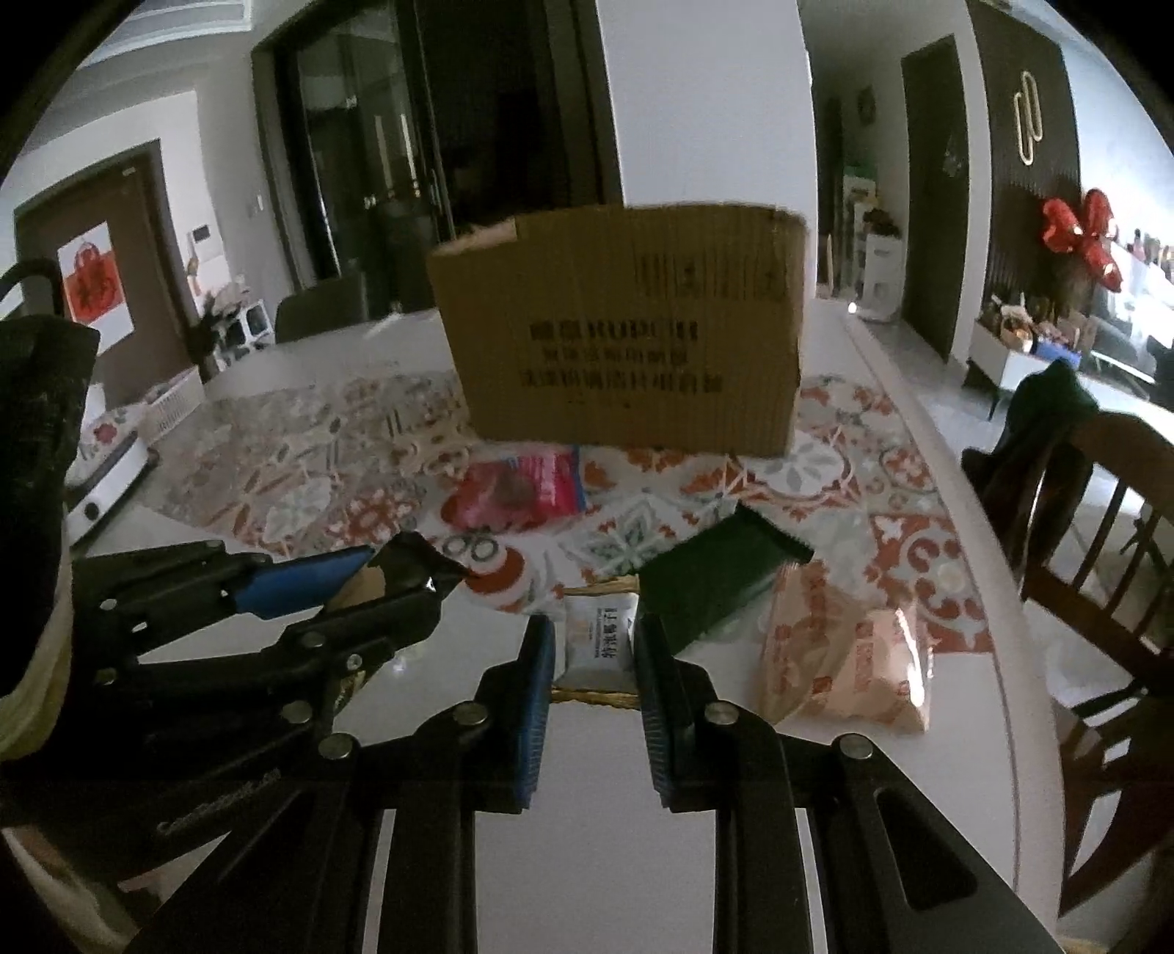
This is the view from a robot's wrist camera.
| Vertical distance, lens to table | 173 millimetres |
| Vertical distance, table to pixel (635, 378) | 54 millimetres |
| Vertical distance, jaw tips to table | 61 millimetres |
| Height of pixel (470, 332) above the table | 91 millimetres |
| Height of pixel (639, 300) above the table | 105 millimetres |
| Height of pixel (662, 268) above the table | 124 millimetres |
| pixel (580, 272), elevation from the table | 123 millimetres |
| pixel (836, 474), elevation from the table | 0 millimetres |
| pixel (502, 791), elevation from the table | 100 millimetres |
